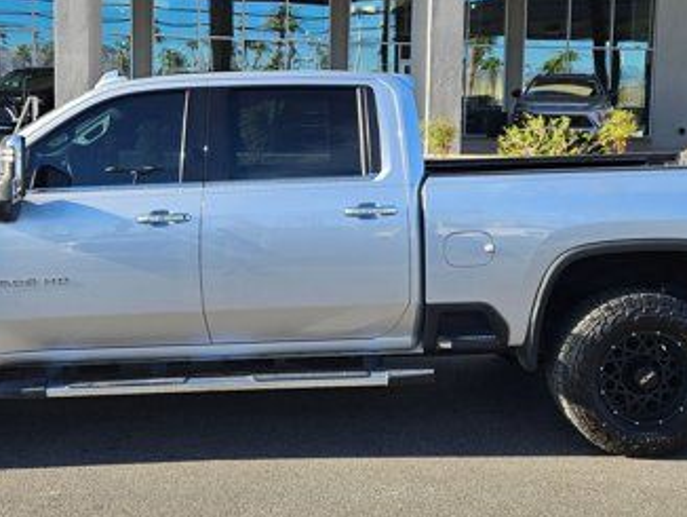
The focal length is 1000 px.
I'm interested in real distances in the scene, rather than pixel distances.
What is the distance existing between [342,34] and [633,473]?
25596mm

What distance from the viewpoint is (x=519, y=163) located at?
19.5 feet

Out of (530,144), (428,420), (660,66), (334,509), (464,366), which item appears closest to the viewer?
(334,509)

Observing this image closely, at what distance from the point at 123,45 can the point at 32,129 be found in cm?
2425

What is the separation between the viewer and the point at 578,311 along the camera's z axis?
5.13 meters

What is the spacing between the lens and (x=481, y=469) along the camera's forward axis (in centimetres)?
492

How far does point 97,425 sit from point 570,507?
8.22 feet

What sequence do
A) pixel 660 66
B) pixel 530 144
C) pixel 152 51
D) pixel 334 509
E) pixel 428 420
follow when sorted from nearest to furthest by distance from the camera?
pixel 334 509
pixel 428 420
pixel 530 144
pixel 660 66
pixel 152 51

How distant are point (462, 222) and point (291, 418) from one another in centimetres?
155

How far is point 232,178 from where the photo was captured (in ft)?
15.9

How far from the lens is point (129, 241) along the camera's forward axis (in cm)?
463

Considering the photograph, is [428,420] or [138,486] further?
[428,420]

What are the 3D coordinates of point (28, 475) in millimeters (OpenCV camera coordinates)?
(-1494, 1027, 4700)

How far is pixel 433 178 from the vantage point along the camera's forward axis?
497cm

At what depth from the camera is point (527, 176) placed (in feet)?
16.2

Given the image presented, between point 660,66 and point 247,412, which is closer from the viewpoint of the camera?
point 247,412

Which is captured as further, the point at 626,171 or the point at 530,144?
the point at 530,144

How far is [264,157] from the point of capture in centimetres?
494

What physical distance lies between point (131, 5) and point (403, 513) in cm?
2543

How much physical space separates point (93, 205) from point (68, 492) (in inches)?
51.9

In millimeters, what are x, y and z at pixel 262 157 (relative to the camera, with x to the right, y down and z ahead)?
(-406, -506, 4938)

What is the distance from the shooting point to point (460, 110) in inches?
726

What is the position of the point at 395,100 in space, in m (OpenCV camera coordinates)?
(0.26, -0.81, 5.12)
